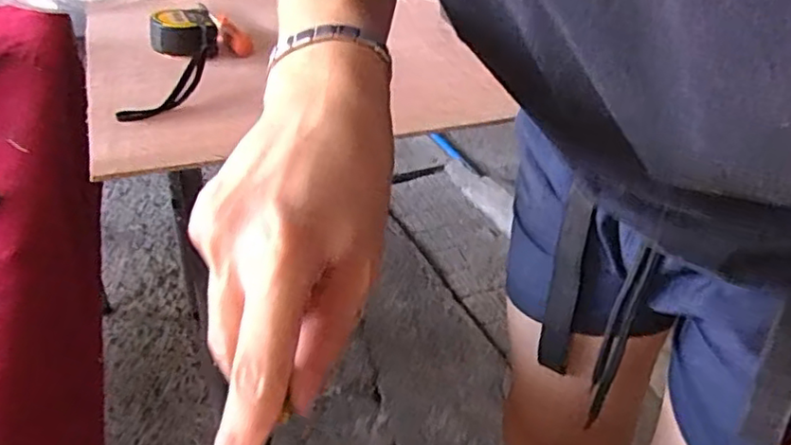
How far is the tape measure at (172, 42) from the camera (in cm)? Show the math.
Opposite edges: (207, 9), (117, 120)
Actual span: about 13.9 cm
Span in the image = sqrt((207 - 117)^2 + (120 - 9)^2) = 143 px
Focal length: about 640 px
Distance from the camera = focal length * actual span / span in the image = 640 * 13.9 / 143 = 62.2 cm
